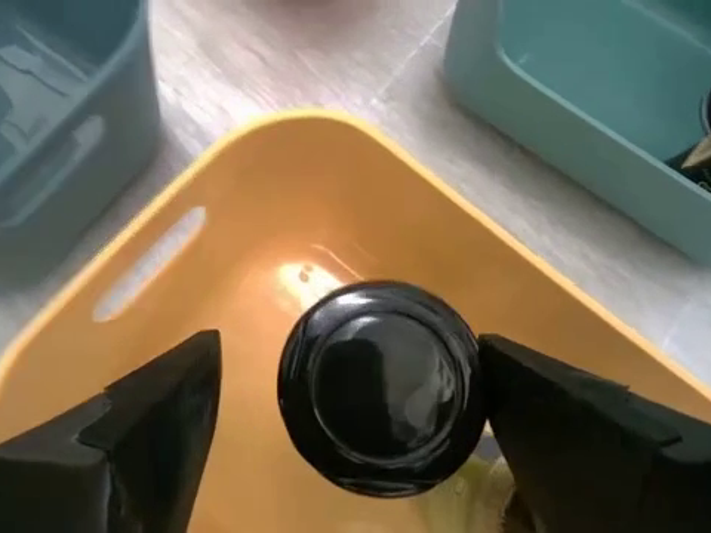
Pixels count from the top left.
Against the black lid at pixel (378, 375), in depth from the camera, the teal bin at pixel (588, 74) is farther.
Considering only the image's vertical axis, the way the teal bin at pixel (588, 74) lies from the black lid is up.
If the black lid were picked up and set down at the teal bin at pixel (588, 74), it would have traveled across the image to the right.
